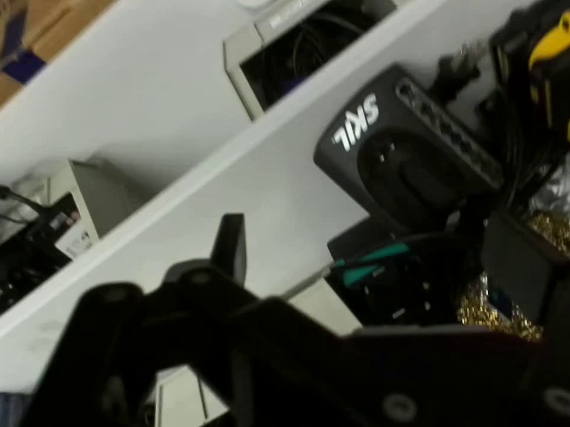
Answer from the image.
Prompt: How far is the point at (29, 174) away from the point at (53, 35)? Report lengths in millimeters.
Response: 185 mm.

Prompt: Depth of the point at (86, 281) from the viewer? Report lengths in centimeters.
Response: 32.9 cm.

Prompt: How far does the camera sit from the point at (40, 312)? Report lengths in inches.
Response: 13.3 in.

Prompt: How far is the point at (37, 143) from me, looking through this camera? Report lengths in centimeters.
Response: 57.3 cm.

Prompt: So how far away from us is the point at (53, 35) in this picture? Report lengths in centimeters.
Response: 56.1 cm.

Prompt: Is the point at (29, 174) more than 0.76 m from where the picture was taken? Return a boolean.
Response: False

